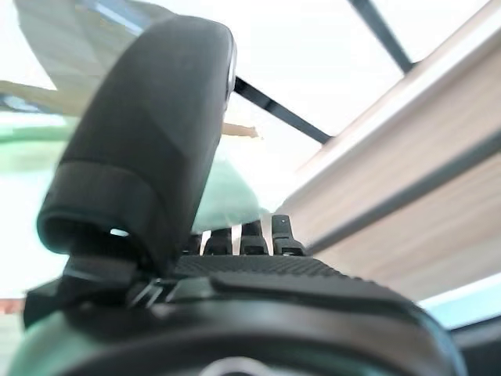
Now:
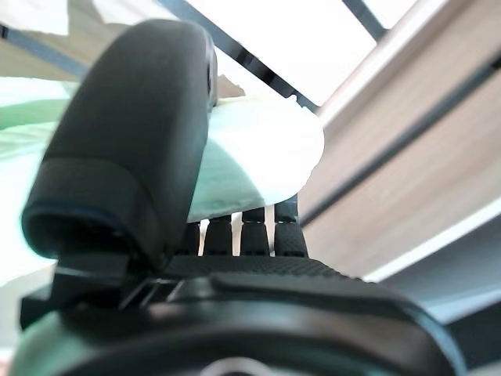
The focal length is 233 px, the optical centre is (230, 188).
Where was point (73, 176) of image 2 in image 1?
on the gripper
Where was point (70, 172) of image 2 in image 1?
on the gripper
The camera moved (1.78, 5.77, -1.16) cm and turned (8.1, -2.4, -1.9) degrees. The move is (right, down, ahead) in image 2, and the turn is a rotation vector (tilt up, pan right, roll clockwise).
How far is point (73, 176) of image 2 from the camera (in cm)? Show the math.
In image 1: it moves with the camera, so can't triangulate
Depth ≈ 4.7 cm
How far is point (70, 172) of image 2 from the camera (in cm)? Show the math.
In image 1: it moves with the camera, so can't triangulate
Depth ≈ 4.7 cm
